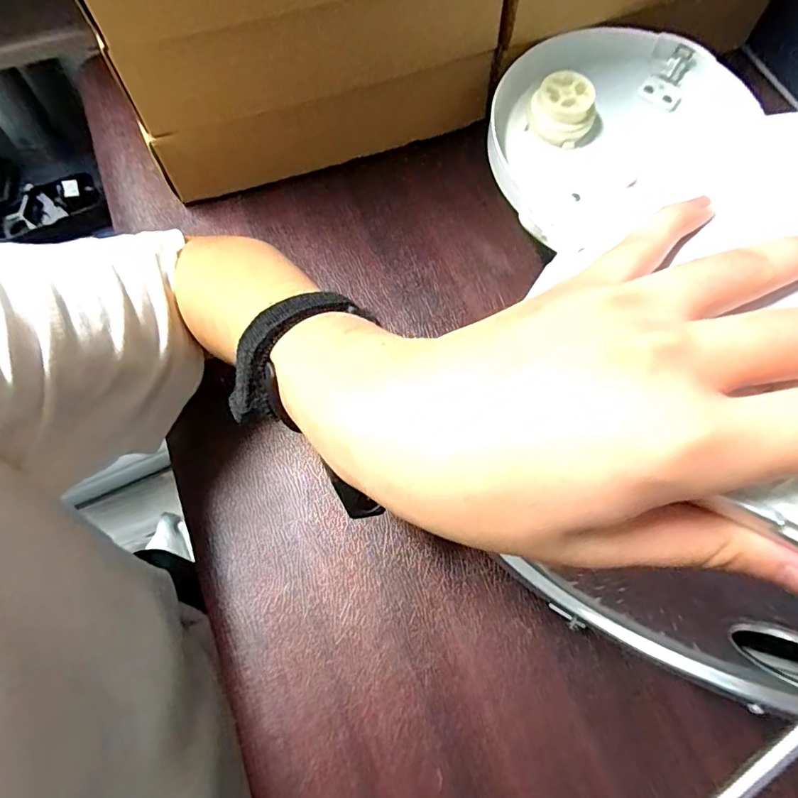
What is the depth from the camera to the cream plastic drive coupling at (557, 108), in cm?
39.4
